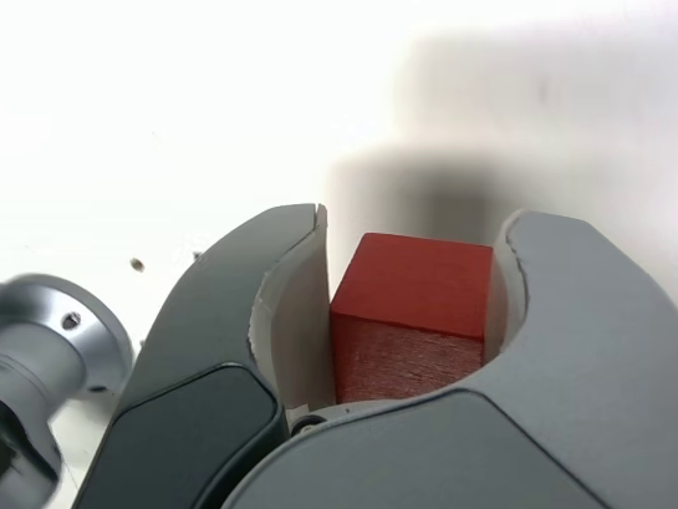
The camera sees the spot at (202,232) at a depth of 278 millimetres.
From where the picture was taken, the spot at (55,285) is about 309 millimetres away.
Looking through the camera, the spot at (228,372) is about 73 millimetres away.
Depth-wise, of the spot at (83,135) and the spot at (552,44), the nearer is the spot at (552,44).
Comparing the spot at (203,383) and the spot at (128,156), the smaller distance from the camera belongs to the spot at (203,383).
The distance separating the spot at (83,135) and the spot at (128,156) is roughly 27 millimetres.
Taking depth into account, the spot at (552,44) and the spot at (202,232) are 198 millimetres apart.
